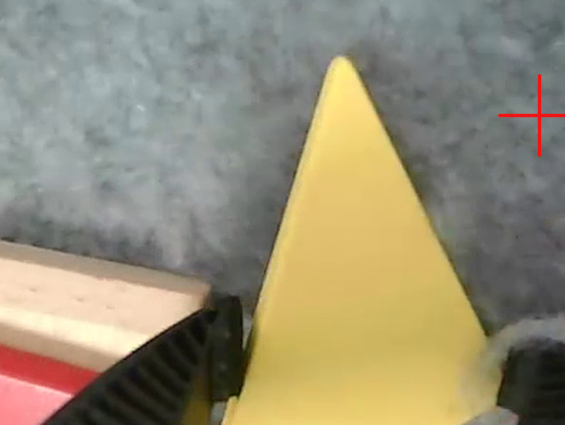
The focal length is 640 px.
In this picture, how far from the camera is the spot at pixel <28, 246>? 13.3 cm
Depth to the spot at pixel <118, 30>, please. 12.4 cm
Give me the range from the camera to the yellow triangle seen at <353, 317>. 11.6 cm
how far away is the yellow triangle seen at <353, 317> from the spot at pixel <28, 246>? 6.8 cm
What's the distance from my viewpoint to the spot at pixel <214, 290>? 13.2 cm
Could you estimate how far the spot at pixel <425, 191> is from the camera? 12.3 cm
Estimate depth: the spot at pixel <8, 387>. 12.7 cm
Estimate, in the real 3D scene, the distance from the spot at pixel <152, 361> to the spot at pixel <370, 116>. 5.6 cm
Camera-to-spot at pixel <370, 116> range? 11.1 cm
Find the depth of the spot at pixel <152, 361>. 10.6 cm
